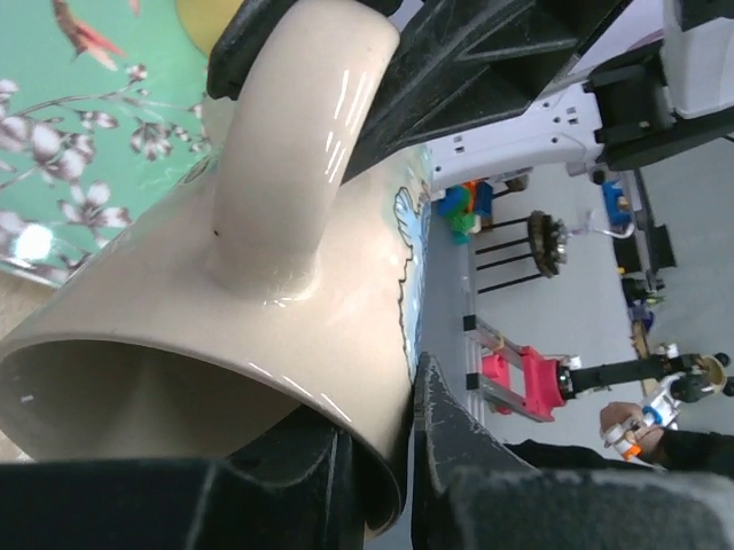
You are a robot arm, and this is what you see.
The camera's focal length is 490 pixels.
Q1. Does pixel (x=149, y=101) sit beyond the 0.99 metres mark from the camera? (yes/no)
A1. No

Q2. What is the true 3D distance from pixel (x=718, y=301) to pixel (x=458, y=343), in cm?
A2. Around 211.5 centimetres, point to point.

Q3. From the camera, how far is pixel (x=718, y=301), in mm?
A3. Depth: 2270 millimetres.

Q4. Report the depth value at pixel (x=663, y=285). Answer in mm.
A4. The camera is 2419 millimetres from pixel (x=663, y=285).

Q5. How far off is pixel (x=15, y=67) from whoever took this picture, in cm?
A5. It's about 36.1 centimetres away.

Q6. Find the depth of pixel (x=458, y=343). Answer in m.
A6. Approximately 0.869 metres.

